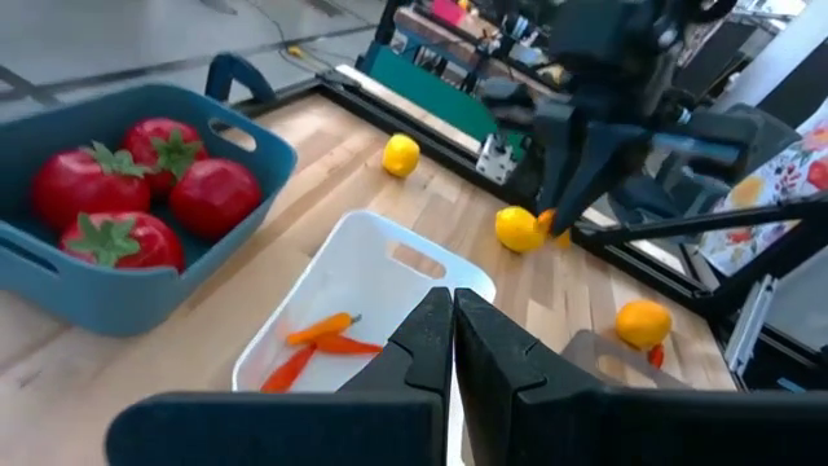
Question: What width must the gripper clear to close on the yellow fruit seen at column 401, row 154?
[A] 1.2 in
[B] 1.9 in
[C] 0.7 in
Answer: [B] 1.9 in

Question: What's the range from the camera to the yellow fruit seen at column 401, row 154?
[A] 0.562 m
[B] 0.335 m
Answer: [A] 0.562 m

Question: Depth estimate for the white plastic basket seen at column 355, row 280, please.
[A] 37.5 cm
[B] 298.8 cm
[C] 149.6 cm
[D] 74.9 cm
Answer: [A] 37.5 cm

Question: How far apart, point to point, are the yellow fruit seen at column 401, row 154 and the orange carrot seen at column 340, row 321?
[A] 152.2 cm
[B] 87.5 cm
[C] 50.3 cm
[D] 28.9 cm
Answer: [D] 28.9 cm

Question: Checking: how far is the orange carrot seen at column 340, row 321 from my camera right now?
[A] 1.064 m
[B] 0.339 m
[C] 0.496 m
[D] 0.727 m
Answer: [B] 0.339 m

